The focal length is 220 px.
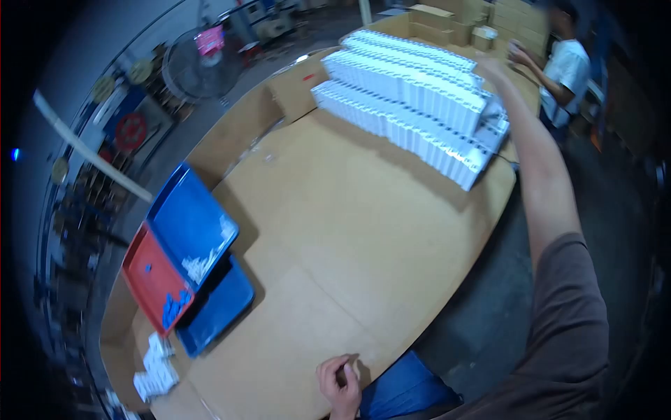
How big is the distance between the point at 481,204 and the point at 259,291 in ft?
1.987

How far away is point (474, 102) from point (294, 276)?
1.962 feet

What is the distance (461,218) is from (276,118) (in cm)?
65.7

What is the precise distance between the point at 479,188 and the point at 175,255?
2.847 ft

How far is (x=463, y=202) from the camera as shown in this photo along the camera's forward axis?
46.5 cm

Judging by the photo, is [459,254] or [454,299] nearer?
[459,254]

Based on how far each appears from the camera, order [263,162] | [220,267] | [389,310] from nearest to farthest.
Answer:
[389,310]
[220,267]
[263,162]

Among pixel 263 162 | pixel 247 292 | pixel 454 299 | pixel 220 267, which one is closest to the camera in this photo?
pixel 247 292

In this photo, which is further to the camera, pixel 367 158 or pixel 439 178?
pixel 367 158

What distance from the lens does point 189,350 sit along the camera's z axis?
1.386ft

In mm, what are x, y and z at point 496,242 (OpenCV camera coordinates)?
(855, 147, 953)

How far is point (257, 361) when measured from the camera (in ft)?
1.393

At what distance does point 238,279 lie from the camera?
501 mm

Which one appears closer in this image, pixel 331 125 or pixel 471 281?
pixel 331 125

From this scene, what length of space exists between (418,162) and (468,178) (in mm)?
145

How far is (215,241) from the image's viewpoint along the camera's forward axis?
50.9 cm

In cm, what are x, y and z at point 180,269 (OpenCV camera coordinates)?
(-47.1, 15.7, 48.9)

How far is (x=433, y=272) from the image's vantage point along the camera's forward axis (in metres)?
0.430

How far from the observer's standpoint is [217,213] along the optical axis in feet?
1.668

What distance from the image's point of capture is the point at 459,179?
47.4 cm

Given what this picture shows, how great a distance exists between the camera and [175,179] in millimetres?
515

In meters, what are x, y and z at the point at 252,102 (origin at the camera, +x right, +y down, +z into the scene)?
(-0.290, -0.368, 0.587)

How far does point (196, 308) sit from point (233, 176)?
1.505ft
